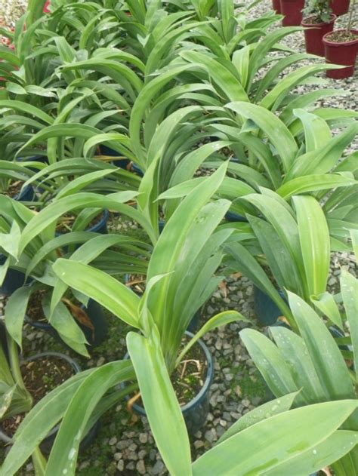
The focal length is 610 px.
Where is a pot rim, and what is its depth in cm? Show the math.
Position in the image: (202, 389)
Edge pixels: (143, 415), (213, 357)
Size in the image = √((213 − 143)² + (415 − 357)²) = 91 px
Actual size ≈ 20.7 cm
Distance from the camera = focal length × actual size / size in the image = 610 × 20.7 / 91 = 138.8 cm
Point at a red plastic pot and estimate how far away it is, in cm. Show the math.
Position in the image: (316, 35)
Edge pixels: (310, 53), (332, 15)
Size in the image = √((332 − 310)² + (53 − 15)²) = 44 px
Actual size ≈ 23.6 cm
Distance from the camera = focal length × actual size / size in the image = 610 × 23.6 / 44 = 327.2 cm
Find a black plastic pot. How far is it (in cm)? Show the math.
Position in the image: (199, 401)
Edge pixels: (188, 432), (208, 350)
Size in the image = √((208 − 188)² + (432 − 350)²) = 84 px
Actual size ≈ 19.9 cm
Distance from the camera = focal length × actual size / size in the image = 610 × 19.9 / 84 = 144.5 cm
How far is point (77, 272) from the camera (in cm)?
117.8
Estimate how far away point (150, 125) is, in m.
1.84
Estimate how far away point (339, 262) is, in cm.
192.3
